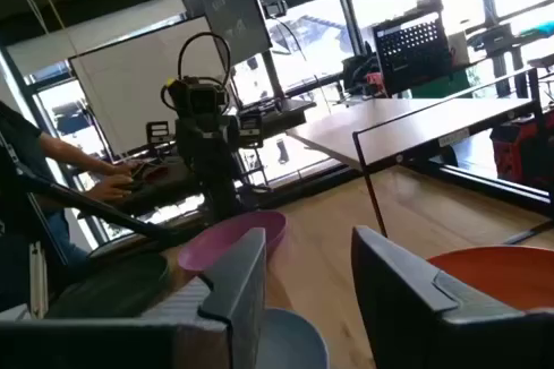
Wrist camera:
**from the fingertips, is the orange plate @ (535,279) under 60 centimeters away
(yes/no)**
Yes.

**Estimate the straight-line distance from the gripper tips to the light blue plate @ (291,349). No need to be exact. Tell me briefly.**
The light blue plate @ (291,349) is located 28 centimeters from the end effector's fingertips.

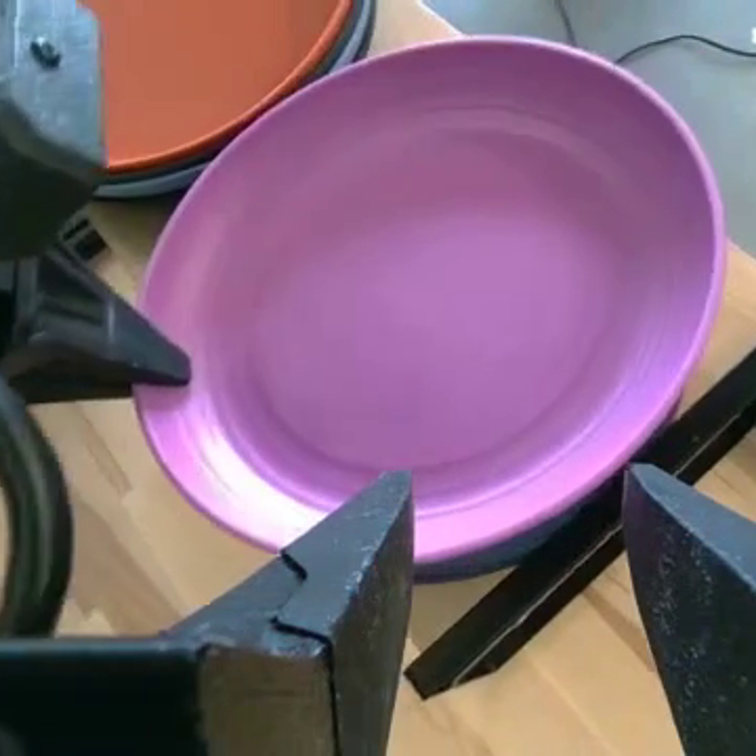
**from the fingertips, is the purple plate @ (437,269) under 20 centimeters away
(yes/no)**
Yes.

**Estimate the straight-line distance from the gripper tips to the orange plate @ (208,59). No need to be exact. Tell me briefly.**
The orange plate @ (208,59) is located 29 centimeters from the end effector's fingertips.

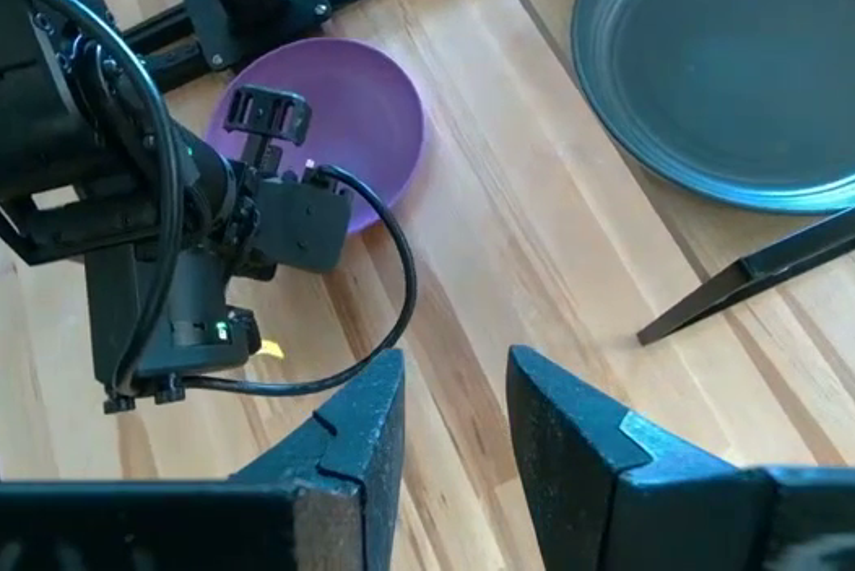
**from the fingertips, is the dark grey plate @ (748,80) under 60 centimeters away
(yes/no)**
Yes.

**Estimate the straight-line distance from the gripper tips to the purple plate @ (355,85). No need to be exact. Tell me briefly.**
The purple plate @ (355,85) is located 42 centimeters from the end effector's fingertips.

